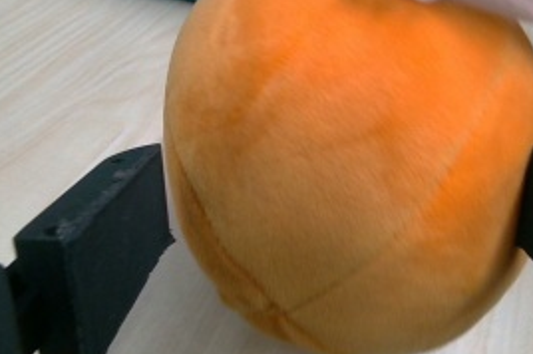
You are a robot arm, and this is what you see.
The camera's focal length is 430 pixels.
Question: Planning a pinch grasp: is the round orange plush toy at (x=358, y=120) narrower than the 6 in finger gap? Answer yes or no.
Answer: yes

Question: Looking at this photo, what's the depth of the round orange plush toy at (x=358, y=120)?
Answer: 83 mm

